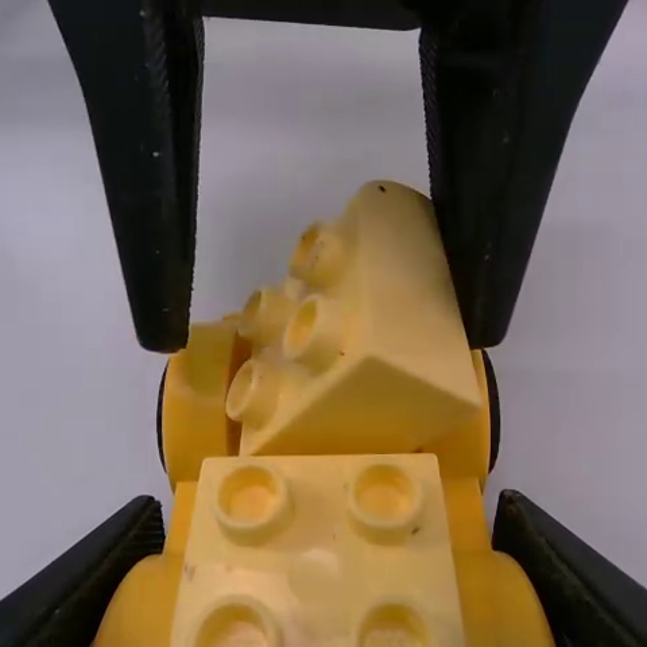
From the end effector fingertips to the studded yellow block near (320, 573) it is 0.036 m.
